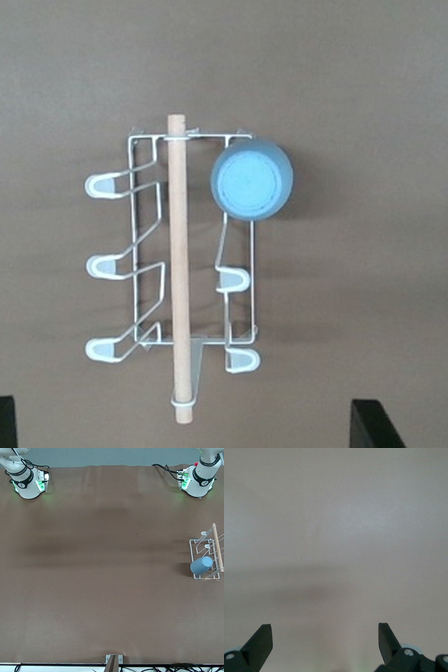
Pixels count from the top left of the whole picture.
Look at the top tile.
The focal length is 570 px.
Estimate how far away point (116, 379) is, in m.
0.647
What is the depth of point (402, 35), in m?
0.586
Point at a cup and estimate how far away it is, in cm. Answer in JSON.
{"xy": [252, 180], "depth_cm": 45.0}
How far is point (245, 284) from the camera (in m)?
0.464
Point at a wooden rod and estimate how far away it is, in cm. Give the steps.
Pixel: (178, 270)
Opposite edges: (176, 114), (183, 423)
Span in pixels = sqrt((183 - 176)**2 + (423 - 114)**2) = 309 px
True span ~ 25.0 cm
Depth = focal length * true span / span in pixels = 570 * 25.0 / 309 = 46.1 cm
